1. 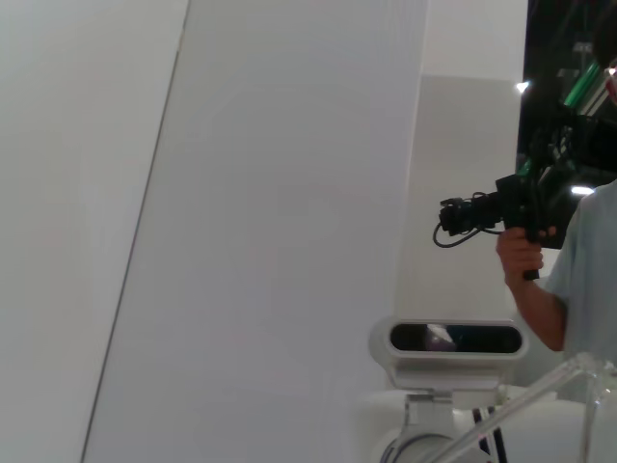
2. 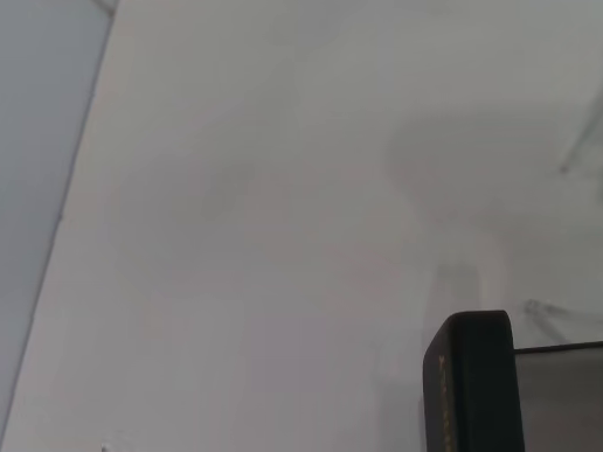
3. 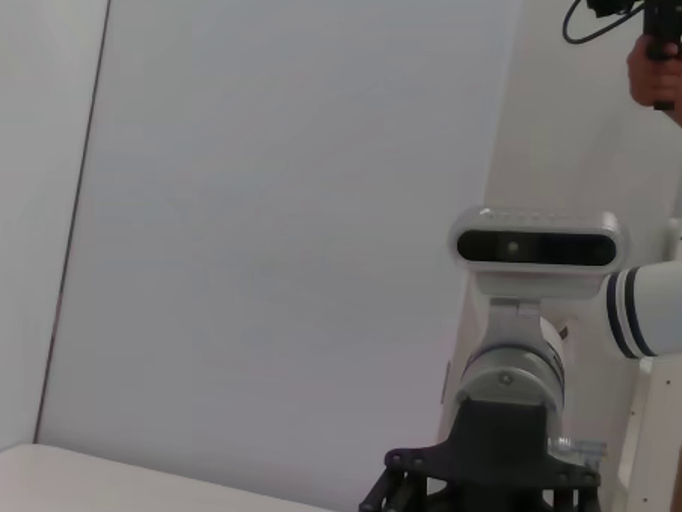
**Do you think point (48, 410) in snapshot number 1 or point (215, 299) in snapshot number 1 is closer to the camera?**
point (48, 410) in snapshot number 1

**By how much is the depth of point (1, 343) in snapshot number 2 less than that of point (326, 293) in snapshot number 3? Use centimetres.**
53.6

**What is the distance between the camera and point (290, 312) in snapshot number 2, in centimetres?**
32.7

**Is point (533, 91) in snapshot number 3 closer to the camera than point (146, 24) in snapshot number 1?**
No

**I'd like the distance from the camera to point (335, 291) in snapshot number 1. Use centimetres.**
85.8

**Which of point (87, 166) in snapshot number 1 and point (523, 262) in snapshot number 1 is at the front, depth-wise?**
point (87, 166) in snapshot number 1

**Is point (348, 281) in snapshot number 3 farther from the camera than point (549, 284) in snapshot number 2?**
Yes

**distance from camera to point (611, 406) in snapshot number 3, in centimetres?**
184.5

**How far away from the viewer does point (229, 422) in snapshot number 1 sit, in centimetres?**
81.6

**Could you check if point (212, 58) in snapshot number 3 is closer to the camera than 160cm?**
Yes

